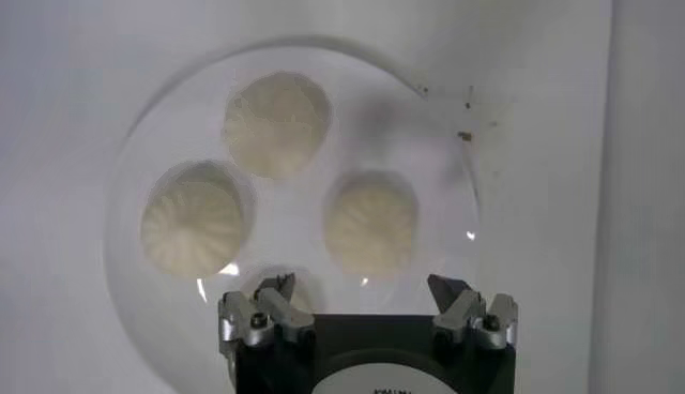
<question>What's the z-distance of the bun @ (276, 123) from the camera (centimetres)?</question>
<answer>30.0 centimetres</answer>
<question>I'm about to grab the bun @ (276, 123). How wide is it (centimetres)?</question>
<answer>9.4 centimetres</answer>
